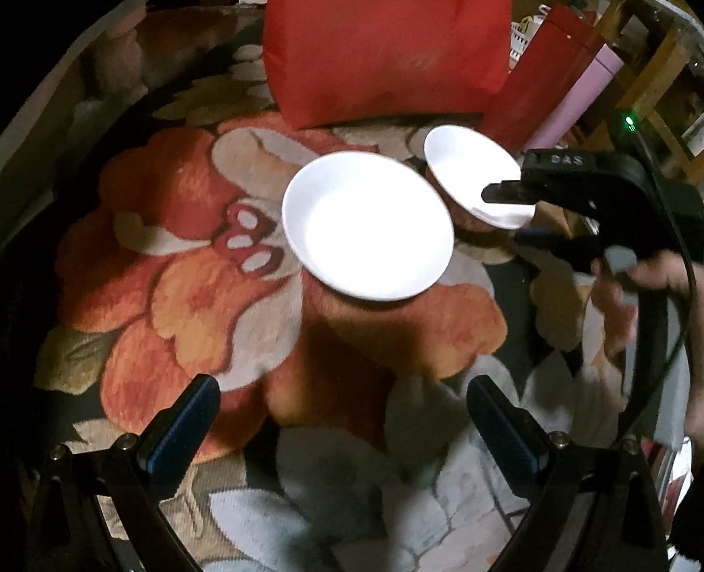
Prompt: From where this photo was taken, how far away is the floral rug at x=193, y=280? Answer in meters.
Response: 0.186 meters

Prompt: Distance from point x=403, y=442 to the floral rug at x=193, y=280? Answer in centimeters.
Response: 18.2 centimeters

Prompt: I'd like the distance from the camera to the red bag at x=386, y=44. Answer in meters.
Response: 0.182 meters

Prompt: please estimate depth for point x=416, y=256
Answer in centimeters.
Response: 19.9 centimeters

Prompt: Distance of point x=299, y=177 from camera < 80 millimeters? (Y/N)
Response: N

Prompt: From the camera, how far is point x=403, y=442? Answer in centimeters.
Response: 17.6 centimeters

